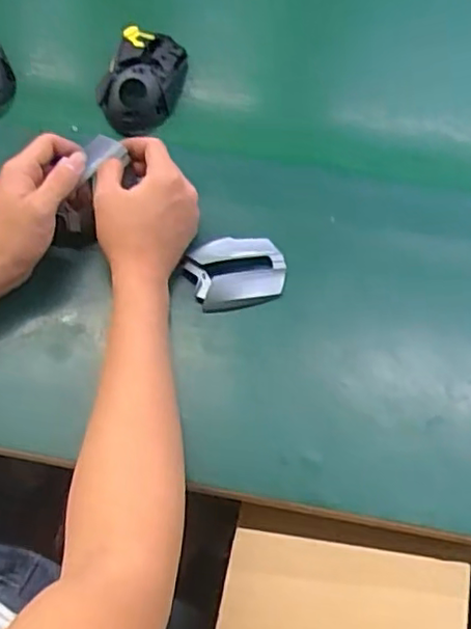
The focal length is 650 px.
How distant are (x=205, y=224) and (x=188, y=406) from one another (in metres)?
0.154

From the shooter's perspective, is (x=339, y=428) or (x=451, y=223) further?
(x=451, y=223)

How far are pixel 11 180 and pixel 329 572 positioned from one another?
0.381 metres

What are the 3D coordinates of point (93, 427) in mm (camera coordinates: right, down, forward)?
(-95, 75, 429)

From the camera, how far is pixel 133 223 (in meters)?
0.498

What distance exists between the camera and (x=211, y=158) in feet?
1.962

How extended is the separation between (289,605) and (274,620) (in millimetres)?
16

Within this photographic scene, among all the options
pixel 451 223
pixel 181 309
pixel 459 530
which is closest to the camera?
pixel 459 530

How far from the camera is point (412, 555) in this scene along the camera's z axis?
49.5 centimetres

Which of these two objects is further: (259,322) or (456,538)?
(259,322)

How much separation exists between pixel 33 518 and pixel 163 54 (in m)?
0.449

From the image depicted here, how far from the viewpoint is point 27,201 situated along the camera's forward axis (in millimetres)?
487

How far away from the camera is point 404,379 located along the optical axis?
52.9cm

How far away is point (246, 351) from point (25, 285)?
0.621ft

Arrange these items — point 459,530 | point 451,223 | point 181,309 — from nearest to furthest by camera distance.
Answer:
point 459,530, point 181,309, point 451,223

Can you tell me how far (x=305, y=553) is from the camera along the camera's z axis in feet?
1.623

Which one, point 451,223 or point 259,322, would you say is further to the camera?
point 451,223

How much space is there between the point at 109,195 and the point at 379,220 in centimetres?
23.6

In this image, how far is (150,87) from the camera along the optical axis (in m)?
0.609

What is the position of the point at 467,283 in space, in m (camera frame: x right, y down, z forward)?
(0.196, -0.025, 0.571)

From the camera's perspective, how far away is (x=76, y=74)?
2.872 ft

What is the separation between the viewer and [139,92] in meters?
0.614

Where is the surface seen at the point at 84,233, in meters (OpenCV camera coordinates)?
(-0.127, -0.068, 0.547)
